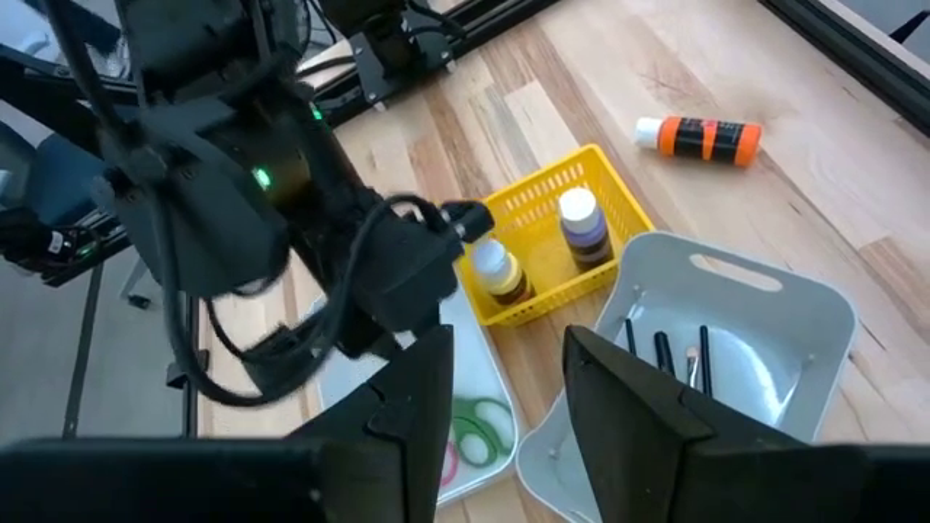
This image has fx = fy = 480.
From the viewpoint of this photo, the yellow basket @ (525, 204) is 0.439 meters away.
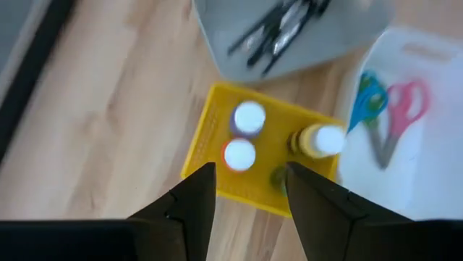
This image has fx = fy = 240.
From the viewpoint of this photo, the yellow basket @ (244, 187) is 0.296 meters away.
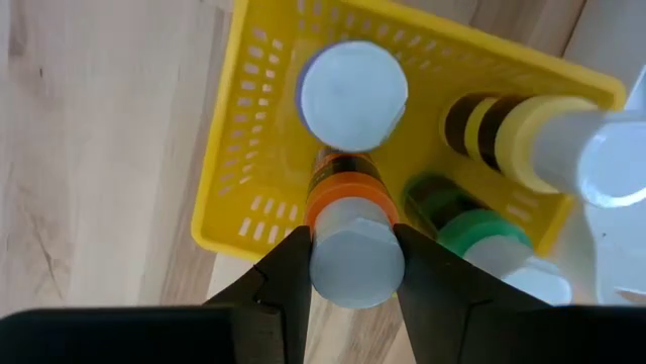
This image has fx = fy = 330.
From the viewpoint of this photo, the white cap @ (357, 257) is 0.086 meters away.
